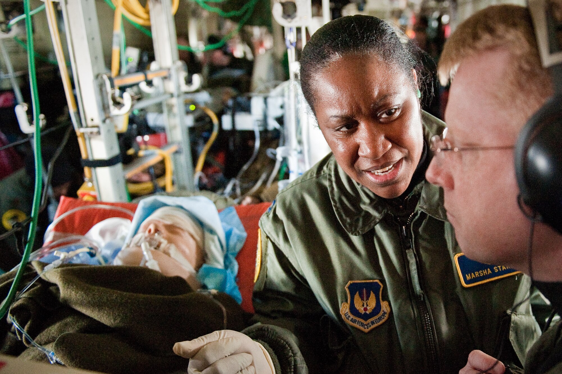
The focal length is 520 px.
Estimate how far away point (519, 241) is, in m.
0.753
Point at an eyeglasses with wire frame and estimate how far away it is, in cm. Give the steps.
Location: (447, 145)
Endpoints: (430, 142), (512, 148)
Apparent size = sqrt((512 - 430)^2 + (148 - 142)^2) = 82 px
Real size: about 13.0 cm
Depth = focal length * real size / apparent size = 520 * 13.0 / 82 = 82.4 cm
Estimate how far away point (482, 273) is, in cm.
104.3
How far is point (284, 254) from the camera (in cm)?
115.1
